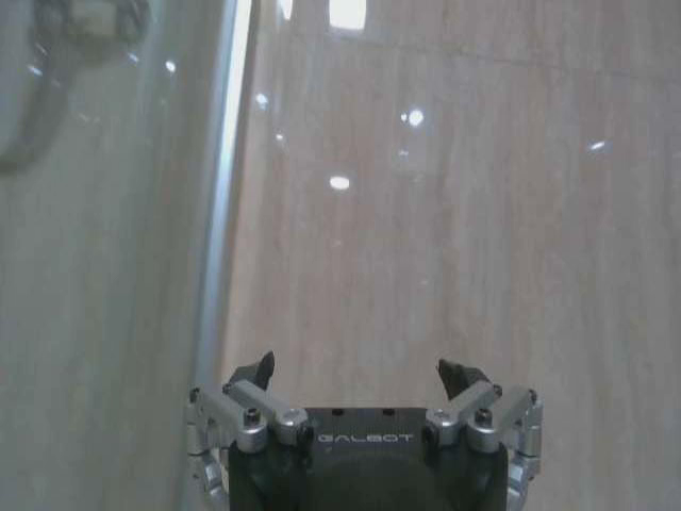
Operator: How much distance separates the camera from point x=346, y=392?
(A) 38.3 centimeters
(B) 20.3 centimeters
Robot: (A)
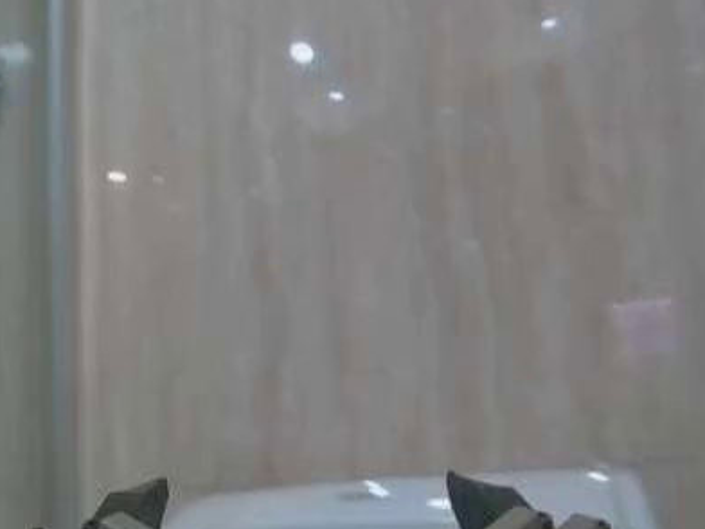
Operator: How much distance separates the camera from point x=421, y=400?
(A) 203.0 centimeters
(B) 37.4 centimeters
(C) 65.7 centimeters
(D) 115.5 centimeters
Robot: (C)
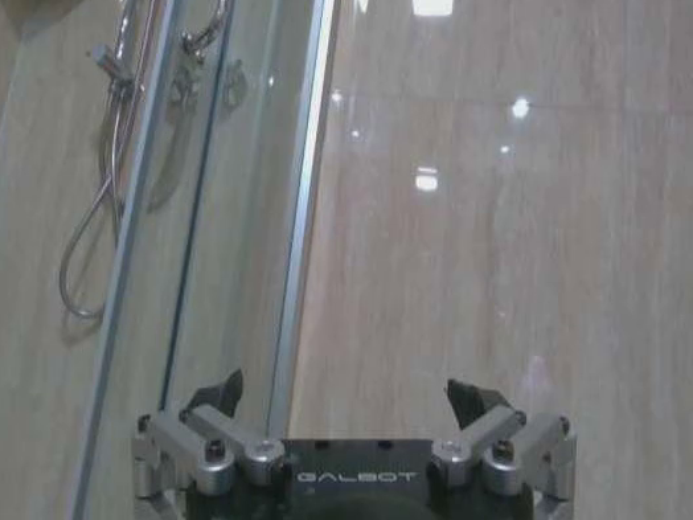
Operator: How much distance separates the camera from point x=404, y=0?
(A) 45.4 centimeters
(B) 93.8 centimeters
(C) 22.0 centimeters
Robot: (B)
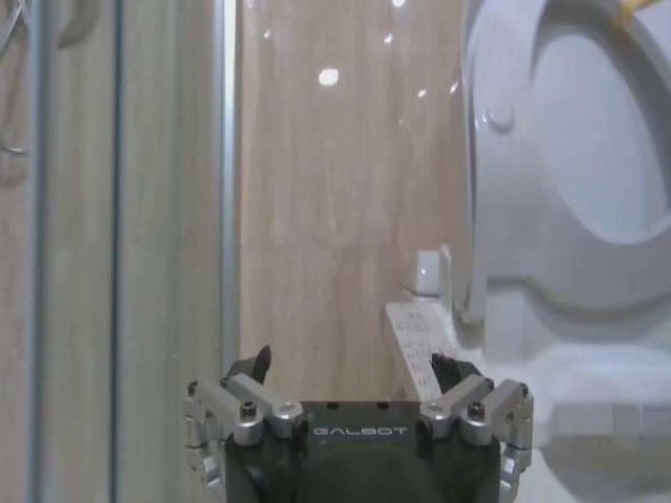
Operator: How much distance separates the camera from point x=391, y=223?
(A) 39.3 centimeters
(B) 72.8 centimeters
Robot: (B)
